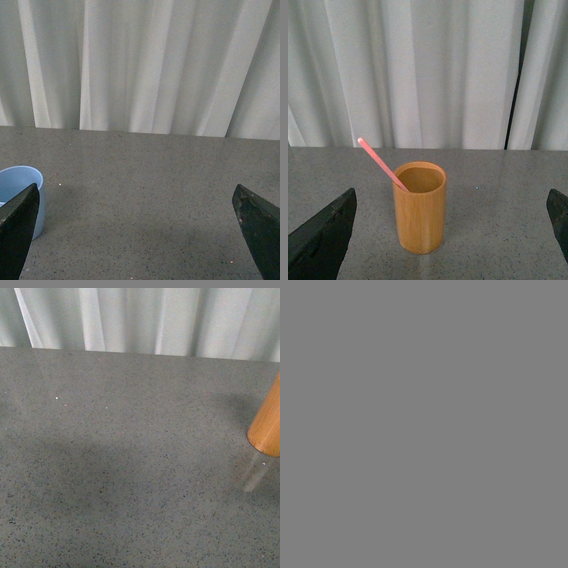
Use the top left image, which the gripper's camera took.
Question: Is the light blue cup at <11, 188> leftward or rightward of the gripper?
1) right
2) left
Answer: 2

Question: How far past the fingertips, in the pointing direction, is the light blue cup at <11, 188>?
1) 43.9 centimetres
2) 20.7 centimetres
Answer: 2

